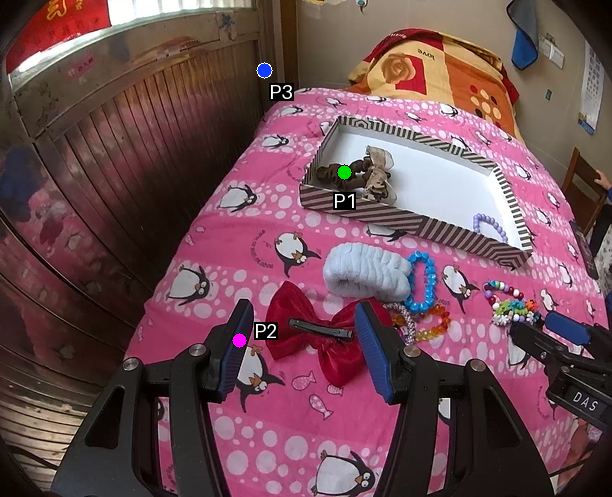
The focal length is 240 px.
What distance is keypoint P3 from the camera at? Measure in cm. I'd say 55.3 centimeters.
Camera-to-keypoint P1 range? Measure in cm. It's 30.3 centimeters away.
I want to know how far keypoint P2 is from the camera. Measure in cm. Close to 9.2 centimeters.
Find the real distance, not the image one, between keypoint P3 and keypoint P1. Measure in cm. I get 53.5 centimeters.
